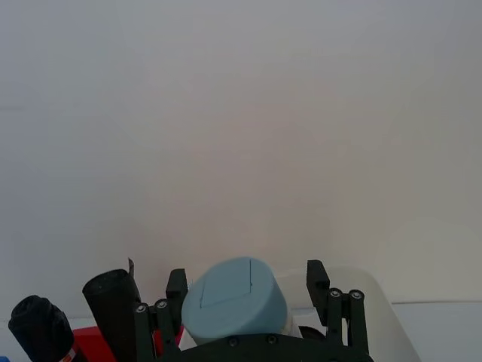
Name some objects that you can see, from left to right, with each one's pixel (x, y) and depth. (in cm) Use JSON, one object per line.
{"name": "black cylindrical tube", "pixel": [42, 329], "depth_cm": 29.3}
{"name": "red box", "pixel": [95, 348], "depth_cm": 37.7}
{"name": "black cylindrical tube", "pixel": [111, 296], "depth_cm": 29.5}
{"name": "light blue capped bottle", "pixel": [241, 296], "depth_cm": 11.4}

